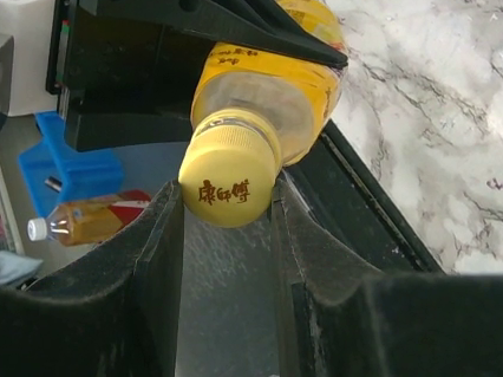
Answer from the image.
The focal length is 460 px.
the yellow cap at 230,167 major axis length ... 3.8 cm
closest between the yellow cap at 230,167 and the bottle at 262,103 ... the yellow cap
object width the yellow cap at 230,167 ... 2.7 cm
